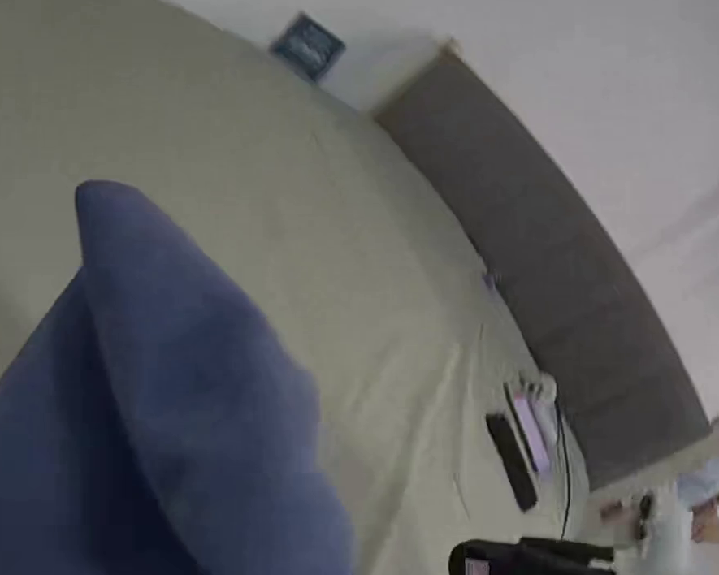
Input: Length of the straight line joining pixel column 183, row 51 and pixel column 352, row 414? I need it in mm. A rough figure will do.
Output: 584 millimeters
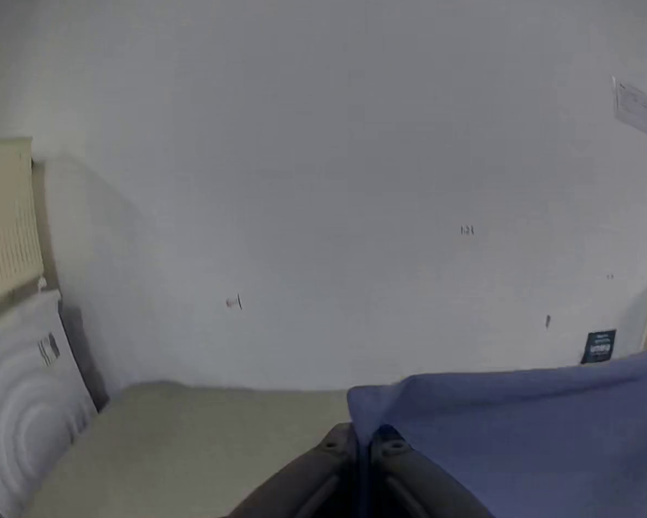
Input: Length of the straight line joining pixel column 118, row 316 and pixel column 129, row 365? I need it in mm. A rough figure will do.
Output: 179 millimeters
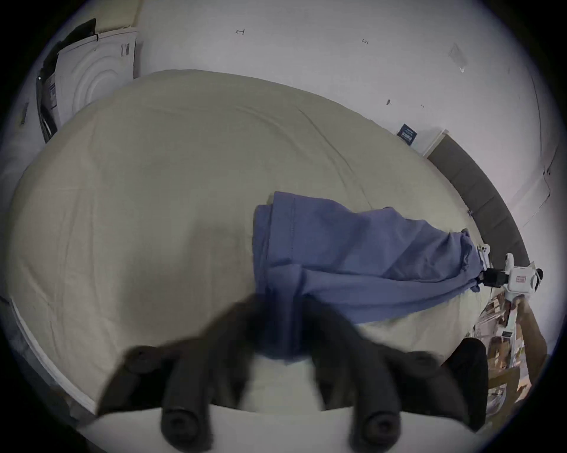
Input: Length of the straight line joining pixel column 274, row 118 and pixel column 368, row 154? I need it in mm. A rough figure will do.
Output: 240 millimeters
